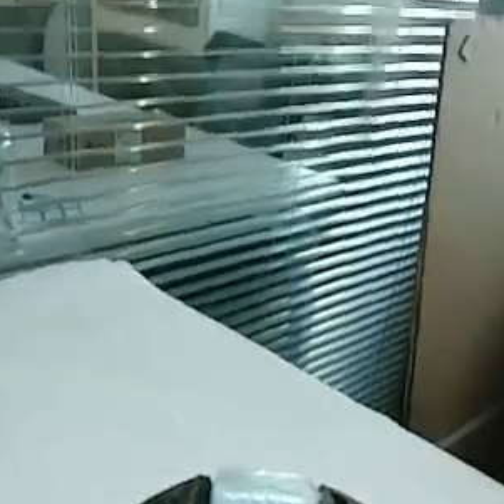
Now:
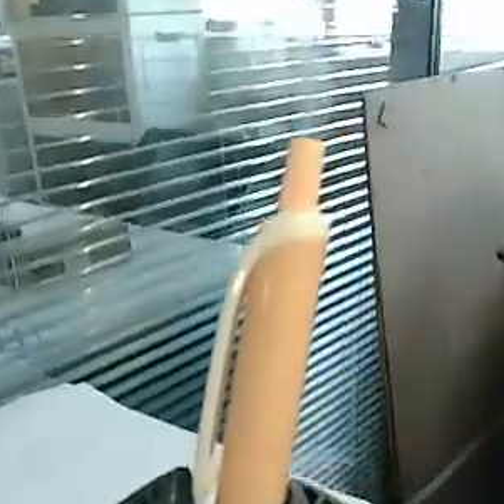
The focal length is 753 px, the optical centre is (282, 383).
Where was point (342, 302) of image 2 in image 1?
[384, 241]
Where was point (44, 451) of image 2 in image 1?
[75, 317]
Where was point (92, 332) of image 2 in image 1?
[137, 217]
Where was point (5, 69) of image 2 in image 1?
out of view
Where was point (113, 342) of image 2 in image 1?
[155, 232]
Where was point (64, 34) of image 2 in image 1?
out of view
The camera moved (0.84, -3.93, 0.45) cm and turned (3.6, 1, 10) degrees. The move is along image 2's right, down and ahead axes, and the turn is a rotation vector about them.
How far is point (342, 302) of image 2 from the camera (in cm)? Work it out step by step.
Same point in image 1: (384, 241)
Lens distortion: small
Corrected for the turn = (384, 241) rotated by (-3.6, -1, -10) degrees = (348, 275)
Disparity in y = 275 − 302 = -27 px
Pixels from centre = 275 − 383 = -108 px
Depth = (focal length × move down − pixels from centre × move ahead) ÷ disparity = (753 × (-3.93) − (-108) × 0.45) ÷ (-27) = (-2959.29 − (-48.6)) ÷ (-27) = -2910.69 ÷ (-27) = 107.8 cm
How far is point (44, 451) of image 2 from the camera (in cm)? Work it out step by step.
Same point in image 1: (75, 317)
Lens distortion: small
Corrected for the turn = (75, 317) rotated by (-3.6, -1, -10) degrees = (57, 402)
Disparity in y = 402 − 451 = -49 px
Pixels from centre = 402 − 383 = 19 px
Depth = (focal length × move down − pixels from centre × move ahead) ÷ disparity = (753 × (-3.93) − 19 × 0.45) ÷ (-49) = (-2959.29 − 8.55) ÷ (-49) = -2967.84 ÷ (-49) = 60.6 cm
